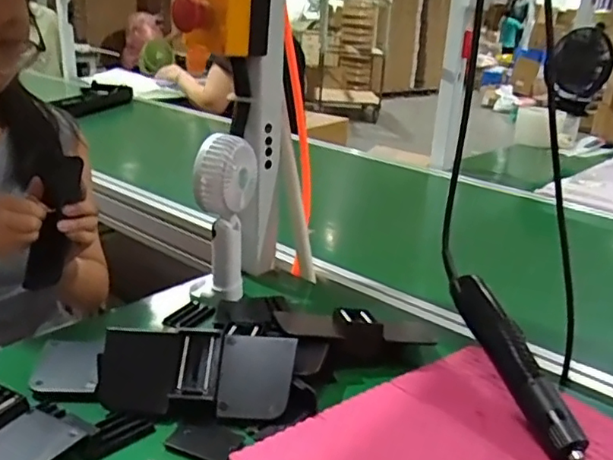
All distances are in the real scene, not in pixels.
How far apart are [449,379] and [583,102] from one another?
1.430 m

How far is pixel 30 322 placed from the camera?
0.908 metres

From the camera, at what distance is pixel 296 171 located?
763mm

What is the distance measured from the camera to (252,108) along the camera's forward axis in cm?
70.4

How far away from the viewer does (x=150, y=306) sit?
706 mm

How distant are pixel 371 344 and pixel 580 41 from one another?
1.365 m

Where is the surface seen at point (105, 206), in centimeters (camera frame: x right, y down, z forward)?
(-36.9, -4.3, 111.2)

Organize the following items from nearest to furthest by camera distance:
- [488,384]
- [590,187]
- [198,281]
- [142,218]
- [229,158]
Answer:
[488,384]
[229,158]
[198,281]
[142,218]
[590,187]

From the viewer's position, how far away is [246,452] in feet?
1.495

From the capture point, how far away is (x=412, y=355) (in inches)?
23.24

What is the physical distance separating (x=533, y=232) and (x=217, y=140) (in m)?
0.816

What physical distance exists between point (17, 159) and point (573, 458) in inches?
30.00

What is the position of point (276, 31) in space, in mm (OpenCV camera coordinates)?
(-34, -226, 685)

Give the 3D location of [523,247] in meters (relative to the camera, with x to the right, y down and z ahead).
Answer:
(0.470, 0.038, 1.255)

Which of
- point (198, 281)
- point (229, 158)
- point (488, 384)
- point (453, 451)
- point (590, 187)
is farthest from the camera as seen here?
point (590, 187)

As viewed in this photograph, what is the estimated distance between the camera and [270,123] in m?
0.718

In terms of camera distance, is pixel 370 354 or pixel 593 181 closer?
pixel 370 354

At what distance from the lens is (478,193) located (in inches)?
49.18

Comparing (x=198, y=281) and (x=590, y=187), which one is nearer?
(x=198, y=281)

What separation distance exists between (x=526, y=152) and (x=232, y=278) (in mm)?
1173

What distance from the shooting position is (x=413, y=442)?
473 mm

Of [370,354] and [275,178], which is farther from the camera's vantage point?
[275,178]

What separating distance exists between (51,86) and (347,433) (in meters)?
2.244
